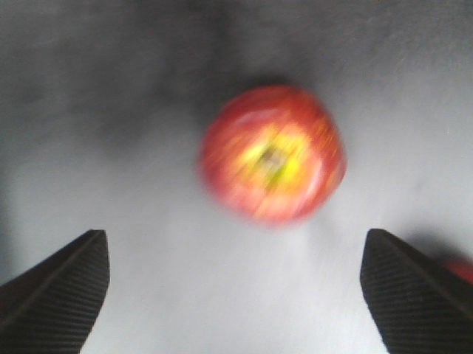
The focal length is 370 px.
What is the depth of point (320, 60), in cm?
21.1
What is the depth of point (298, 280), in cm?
22.2
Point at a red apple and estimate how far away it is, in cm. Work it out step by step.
Location: (273, 164)
Endpoints: (225, 106), (322, 203)
Size in pixels = √((322 − 225)² + (203 − 106)²) = 137 px
True size ≈ 6.2 cm
Distance = focal length × true size ÷ size in pixels = 370 × 6.2 ÷ 137 = 16.7 cm
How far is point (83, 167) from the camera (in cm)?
23.4
